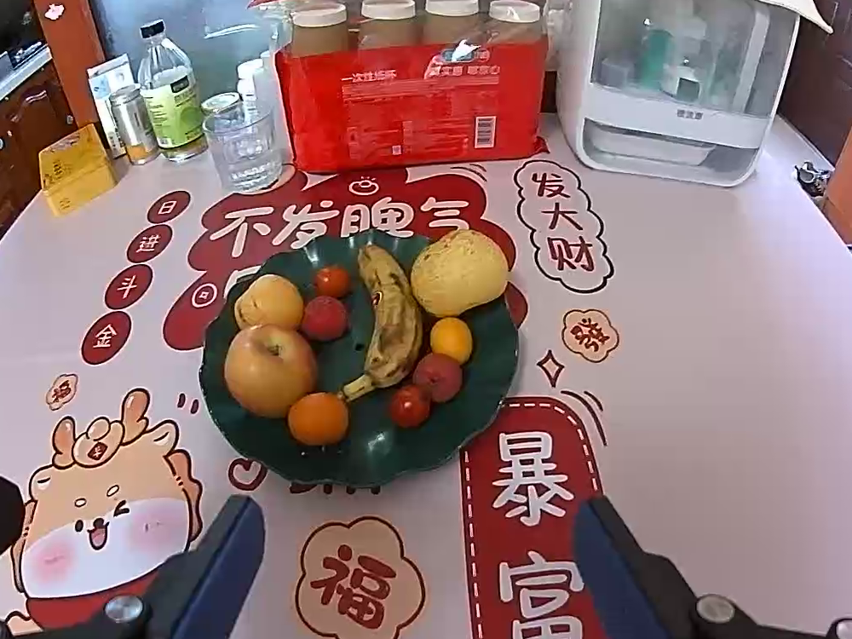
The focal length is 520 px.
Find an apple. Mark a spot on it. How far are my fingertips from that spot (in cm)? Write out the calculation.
Where the fingertips would meet: at (422, 508), depth ≈ 12.9 cm
Apple: at (271, 365), depth ≈ 33.1 cm
Forward = object depth - fingertip depth = 33.1 - 12.9 = 20.2 cm
Right of the fingertips ≈ -9.7 cm
Down from the fingertips ≈ -3.6 cm
Straight-line distance = √(forward² + right² + down²) = √(20.2² + (-9.7)² + (-3.6)²) = 22.7 cm
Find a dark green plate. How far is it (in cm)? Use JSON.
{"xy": [375, 453], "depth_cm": 34.5}
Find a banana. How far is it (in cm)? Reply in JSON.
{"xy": [399, 330], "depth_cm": 36.8}
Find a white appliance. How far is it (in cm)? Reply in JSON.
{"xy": [678, 45], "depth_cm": 42.7}
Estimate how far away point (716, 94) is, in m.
0.45
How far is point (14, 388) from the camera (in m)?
0.40
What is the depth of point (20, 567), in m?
0.29
